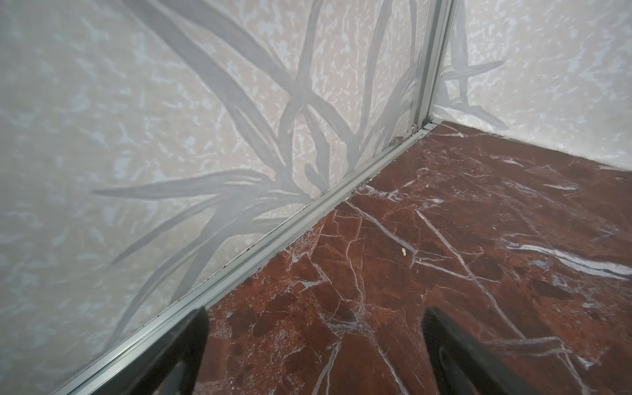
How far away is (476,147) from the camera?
1.144ft

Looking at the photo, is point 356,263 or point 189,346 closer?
point 189,346

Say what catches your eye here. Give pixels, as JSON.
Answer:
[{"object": "wall rail", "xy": [307, 212]}]

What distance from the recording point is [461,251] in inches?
9.03

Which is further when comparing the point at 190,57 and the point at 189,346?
the point at 190,57

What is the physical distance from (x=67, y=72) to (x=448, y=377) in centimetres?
26.7

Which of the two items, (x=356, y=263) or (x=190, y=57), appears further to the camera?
(x=356, y=263)

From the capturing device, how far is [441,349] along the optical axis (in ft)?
0.272

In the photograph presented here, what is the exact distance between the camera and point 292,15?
0.230 metres

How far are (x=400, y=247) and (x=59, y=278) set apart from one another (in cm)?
32.2

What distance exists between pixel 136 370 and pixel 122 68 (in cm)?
19.5

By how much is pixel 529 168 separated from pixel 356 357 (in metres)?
0.331

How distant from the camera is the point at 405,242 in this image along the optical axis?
24.5 cm

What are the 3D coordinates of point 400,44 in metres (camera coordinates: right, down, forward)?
(0.137, -0.228, 0.356)

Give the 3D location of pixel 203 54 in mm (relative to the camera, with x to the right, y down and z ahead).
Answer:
(-98, -117, 195)

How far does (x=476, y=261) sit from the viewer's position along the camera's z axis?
0.220 m

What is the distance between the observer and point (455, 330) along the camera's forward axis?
0.077 meters

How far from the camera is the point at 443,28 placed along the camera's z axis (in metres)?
0.363
